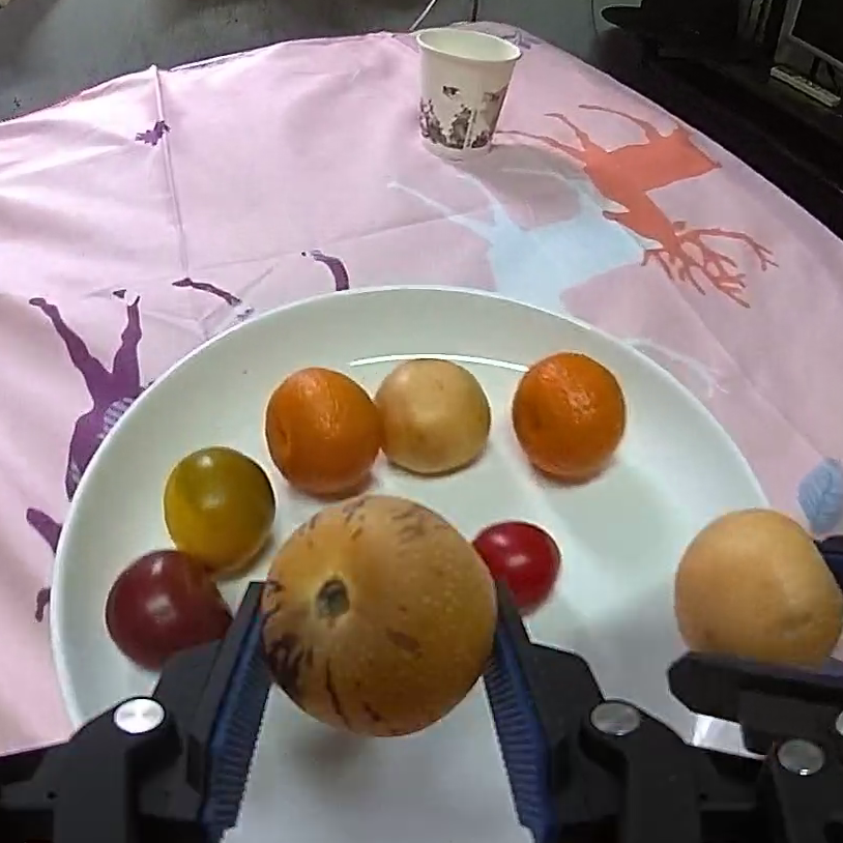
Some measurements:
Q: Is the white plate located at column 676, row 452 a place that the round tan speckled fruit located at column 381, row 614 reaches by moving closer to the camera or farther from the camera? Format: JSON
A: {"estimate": "farther"}
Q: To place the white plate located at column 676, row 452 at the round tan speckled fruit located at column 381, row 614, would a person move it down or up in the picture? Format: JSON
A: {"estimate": "down"}
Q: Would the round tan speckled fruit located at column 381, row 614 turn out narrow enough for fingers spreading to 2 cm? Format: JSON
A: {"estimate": false}
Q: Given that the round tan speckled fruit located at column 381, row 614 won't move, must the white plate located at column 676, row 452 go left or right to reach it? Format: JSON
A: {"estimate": "left"}
